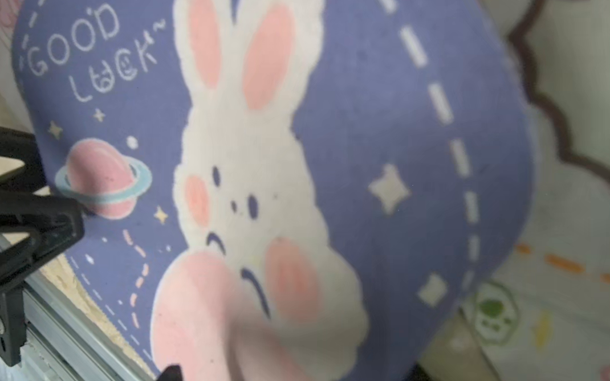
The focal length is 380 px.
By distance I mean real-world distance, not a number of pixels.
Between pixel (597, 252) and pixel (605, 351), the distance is 0.019 m.
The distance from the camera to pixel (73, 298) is 0.194 m.
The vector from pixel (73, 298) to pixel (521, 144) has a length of 0.209 m.
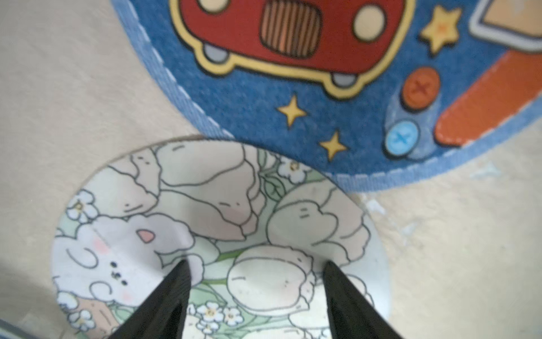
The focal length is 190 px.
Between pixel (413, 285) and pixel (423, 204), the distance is 0.043 m.
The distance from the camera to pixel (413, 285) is 0.092 m.
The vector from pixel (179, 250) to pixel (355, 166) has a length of 0.082 m.
